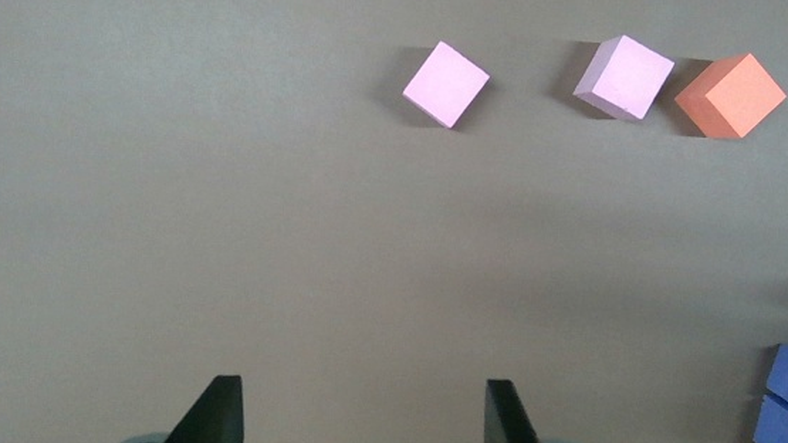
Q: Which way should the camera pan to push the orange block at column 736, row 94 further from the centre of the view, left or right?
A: left
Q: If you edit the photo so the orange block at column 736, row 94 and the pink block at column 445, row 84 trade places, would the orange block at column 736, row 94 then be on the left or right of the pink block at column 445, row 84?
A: left
